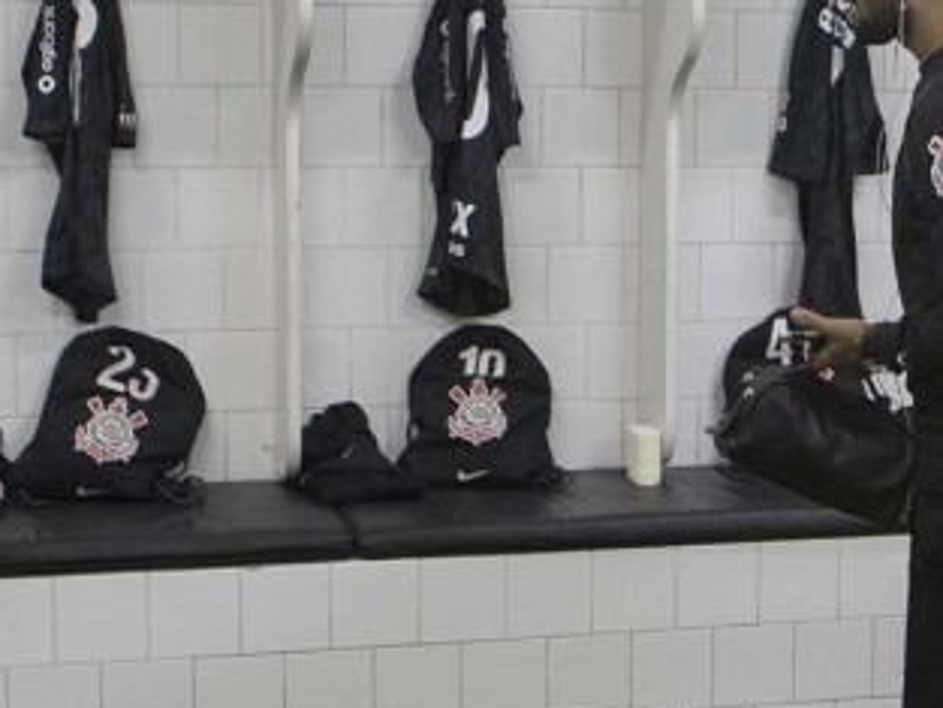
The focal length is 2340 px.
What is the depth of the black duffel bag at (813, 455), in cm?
288.9
